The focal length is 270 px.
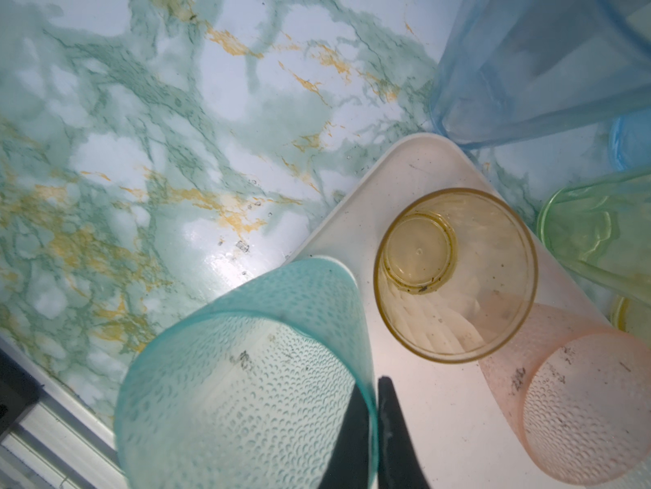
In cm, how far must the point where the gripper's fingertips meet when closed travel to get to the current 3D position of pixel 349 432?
2.8

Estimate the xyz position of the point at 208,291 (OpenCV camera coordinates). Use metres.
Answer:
(-0.081, 0.031, 0.211)

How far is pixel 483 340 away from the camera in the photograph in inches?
4.73

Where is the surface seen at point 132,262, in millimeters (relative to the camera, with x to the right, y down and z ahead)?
(-132, 11, 215)

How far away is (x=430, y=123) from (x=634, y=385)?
183 millimetres

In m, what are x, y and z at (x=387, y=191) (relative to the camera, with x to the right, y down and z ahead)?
(0.045, -0.035, 0.187)

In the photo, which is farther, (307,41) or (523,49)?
(307,41)

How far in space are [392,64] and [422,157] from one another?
0.063 meters

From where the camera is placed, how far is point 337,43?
0.182 m

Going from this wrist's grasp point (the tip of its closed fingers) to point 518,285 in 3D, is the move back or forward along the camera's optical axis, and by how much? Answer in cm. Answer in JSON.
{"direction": "forward", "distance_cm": 2.4}

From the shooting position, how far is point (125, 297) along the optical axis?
0.715 ft

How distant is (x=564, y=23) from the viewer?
54 mm

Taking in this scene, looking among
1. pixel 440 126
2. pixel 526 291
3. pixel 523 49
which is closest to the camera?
pixel 523 49

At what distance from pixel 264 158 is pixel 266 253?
63 mm

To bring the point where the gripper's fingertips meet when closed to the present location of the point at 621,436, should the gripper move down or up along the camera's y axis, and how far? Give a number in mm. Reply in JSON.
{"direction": "down", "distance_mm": 45}

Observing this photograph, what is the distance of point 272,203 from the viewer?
0.200 metres

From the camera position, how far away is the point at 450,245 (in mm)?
181

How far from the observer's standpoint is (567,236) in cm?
15.2

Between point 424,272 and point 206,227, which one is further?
point 206,227

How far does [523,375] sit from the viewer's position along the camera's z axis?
0.116 meters

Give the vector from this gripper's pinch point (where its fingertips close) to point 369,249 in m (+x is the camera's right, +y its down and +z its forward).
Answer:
(0.018, -0.045, 0.099)

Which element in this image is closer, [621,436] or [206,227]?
[621,436]

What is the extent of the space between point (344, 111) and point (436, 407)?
216 mm

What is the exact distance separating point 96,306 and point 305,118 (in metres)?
0.192

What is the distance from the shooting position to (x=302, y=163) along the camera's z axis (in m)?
0.194

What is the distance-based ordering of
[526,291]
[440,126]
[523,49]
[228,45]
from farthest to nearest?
1. [228,45]
2. [440,126]
3. [526,291]
4. [523,49]

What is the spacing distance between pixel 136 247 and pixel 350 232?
0.491ft
